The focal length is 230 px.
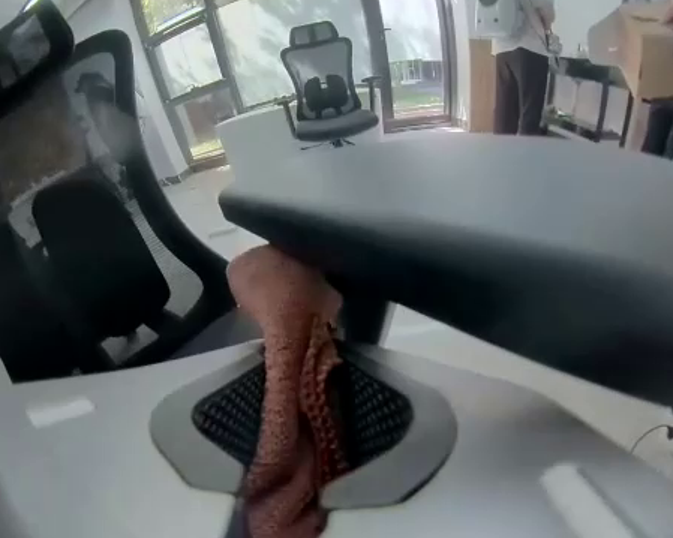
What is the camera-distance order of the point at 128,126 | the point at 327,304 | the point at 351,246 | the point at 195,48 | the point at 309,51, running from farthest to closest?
the point at 195,48, the point at 309,51, the point at 128,126, the point at 327,304, the point at 351,246

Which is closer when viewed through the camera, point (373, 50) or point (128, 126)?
point (128, 126)

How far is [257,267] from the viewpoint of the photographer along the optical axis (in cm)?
10.3

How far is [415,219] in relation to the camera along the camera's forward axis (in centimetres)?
6.9

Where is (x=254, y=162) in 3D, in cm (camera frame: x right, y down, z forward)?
(-74.6, -96.0, 181.1)

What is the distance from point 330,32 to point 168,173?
8.063 ft

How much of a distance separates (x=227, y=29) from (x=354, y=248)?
10.120ft

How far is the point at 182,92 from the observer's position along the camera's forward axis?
1815 mm

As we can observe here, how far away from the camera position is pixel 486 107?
1869mm

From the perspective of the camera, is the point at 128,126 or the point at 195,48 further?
the point at 195,48

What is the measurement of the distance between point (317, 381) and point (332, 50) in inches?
73.79

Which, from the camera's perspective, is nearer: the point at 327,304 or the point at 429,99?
the point at 327,304

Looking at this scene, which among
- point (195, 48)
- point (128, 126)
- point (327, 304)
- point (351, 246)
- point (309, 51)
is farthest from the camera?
point (195, 48)

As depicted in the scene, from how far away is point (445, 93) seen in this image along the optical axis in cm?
208.8

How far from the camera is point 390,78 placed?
196.6 centimetres

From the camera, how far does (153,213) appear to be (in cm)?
23.8

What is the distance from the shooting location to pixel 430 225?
66 millimetres

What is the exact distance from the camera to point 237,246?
1166mm

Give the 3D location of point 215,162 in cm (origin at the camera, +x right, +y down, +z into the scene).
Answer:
(-157.0, -135.0, 244.6)

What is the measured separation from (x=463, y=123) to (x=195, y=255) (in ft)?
10.16

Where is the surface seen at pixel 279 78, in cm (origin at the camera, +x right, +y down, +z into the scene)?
(-59.1, -208.1, 188.8)

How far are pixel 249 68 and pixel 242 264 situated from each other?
9.457 ft

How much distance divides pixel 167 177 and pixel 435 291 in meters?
3.28
